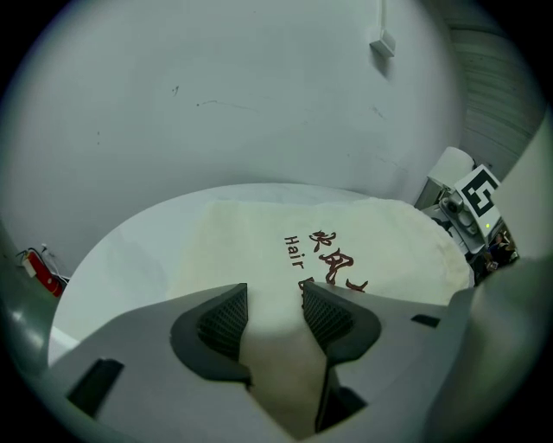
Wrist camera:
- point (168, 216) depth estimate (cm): 16.5
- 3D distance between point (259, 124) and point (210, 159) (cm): 14.4
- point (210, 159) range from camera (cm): 27.6
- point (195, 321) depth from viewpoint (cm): 4.3
